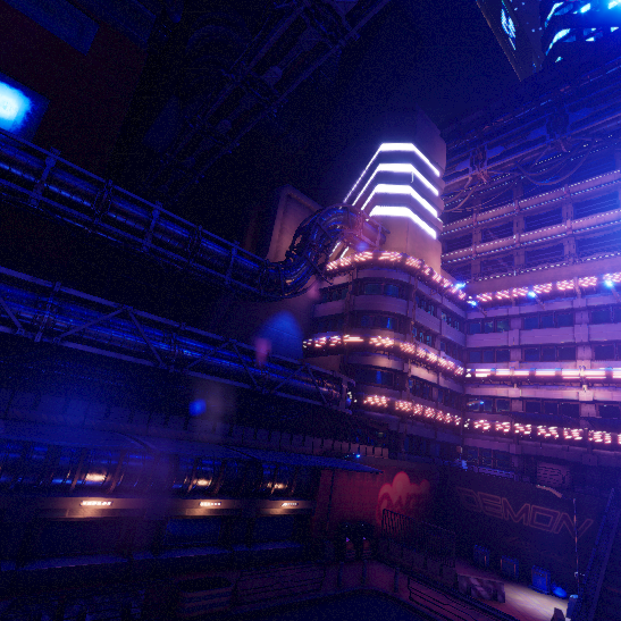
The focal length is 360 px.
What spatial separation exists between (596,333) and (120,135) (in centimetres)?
5636

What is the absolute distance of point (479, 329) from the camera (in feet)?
124

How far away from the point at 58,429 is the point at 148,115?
146 feet

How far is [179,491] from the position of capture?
17.3 m

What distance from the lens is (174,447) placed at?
12.8m

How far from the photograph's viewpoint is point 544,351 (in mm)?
33096

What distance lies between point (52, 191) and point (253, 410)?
14.7 meters

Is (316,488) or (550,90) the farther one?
(550,90)

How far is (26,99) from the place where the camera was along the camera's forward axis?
24.4 meters

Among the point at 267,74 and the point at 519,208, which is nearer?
the point at 267,74

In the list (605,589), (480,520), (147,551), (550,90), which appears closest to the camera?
(147,551)

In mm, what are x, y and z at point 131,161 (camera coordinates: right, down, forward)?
(-21796, -17974, 43169)

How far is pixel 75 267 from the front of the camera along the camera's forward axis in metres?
33.7

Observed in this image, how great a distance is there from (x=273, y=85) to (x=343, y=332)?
19032mm

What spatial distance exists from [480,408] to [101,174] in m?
38.2

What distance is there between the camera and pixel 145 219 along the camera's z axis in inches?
752

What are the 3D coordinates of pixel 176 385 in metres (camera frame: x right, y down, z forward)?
(-6.45, 3.60, 17.03)

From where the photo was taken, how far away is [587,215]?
41164 millimetres

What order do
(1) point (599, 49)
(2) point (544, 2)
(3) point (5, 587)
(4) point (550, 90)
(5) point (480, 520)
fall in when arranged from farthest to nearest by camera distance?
(2) point (544, 2), (4) point (550, 90), (1) point (599, 49), (5) point (480, 520), (3) point (5, 587)

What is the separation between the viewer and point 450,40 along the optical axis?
6235cm

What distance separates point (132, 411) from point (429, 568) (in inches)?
747

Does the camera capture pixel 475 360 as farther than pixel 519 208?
No

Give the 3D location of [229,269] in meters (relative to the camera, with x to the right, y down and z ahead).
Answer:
(-4.96, -2.47, 21.96)
